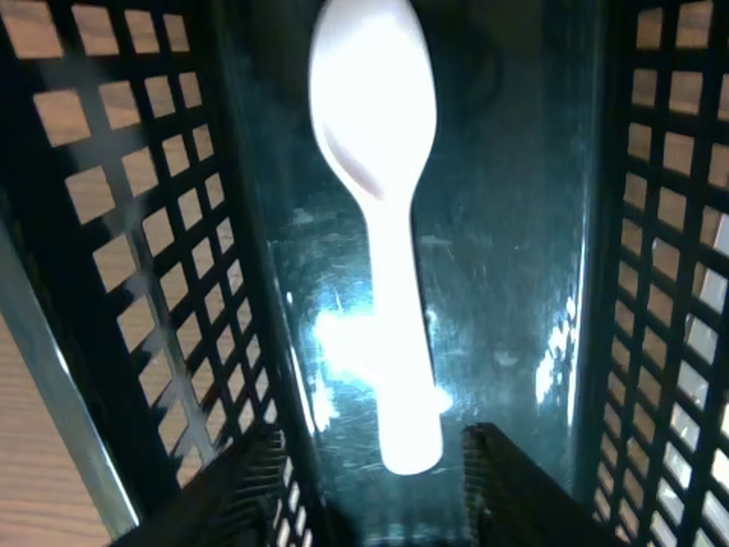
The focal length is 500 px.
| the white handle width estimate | 1.6 cm |
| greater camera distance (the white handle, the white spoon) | The white handle |
